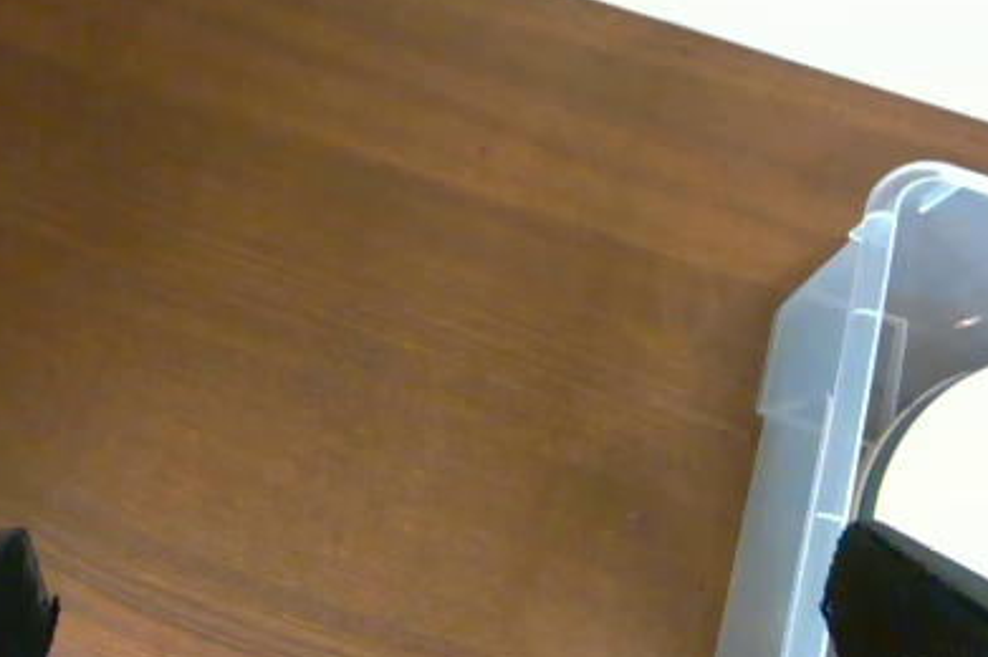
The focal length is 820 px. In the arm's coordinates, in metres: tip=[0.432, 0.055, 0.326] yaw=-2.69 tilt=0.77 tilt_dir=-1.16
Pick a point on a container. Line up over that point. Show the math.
Container: pixel (986, 274)
Where the gripper would land: (416, 553)
Gap right in the image: about 0.262 m
Gap up in the image: about 0.124 m
Image right, in the arm's axes = (cos(yaw), sin(yaw)) = (cos(-2.69), sin(-2.69)) = (-0.900, -0.436)
Image up, in the arm's axes = (-sin(yaw), cos(yaw)) = (0.436, -0.900)
Move = gap right * image right + gap up * image up = 0.262 * (-0.900, -0.436) + 0.124 * (0.436, -0.900) = (-0.182, -0.226) m
Goal = tip + move = (0.432, 0.055) + (-0.182, -0.226) = (0.250, -0.171) m
Length of the move = sqrt((-0.182)^2 + (-0.226)^2) = 0.290 m
Already lined up (within 0.02 m)? 0.290 >= 0.02, so no
